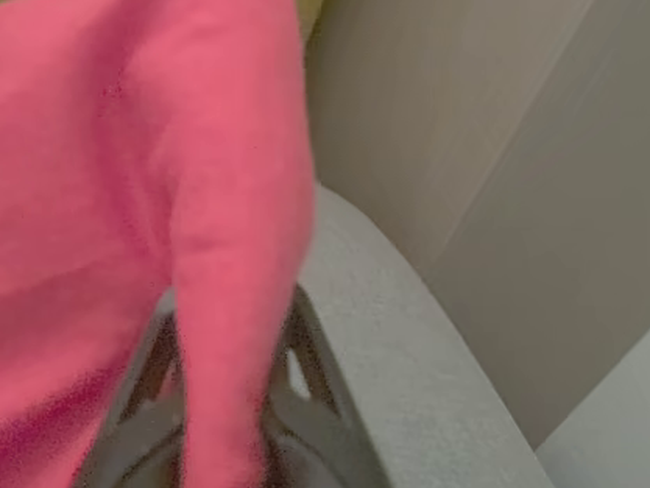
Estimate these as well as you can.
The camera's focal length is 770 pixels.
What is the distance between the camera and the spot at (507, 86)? Approximately 15.1 in
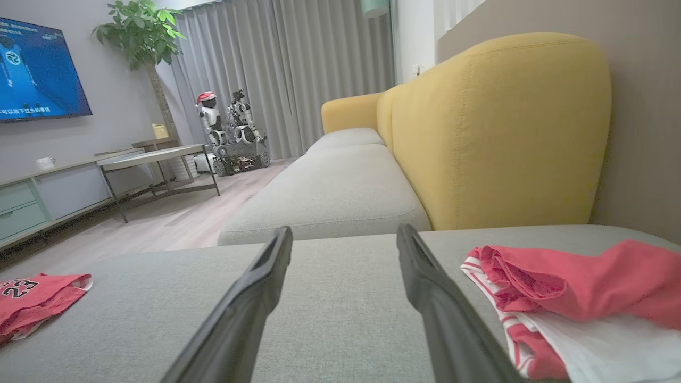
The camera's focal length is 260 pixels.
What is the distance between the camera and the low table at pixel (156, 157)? Approximately 74.6 in
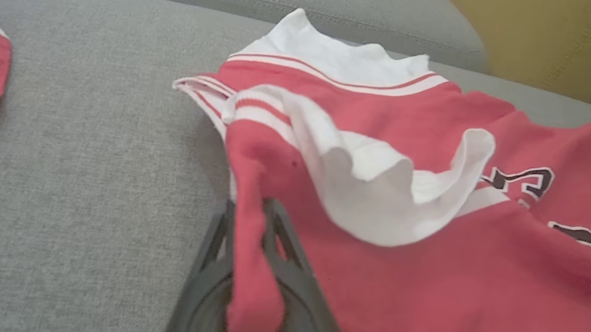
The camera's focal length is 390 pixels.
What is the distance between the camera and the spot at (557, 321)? Approximately 6.8 in
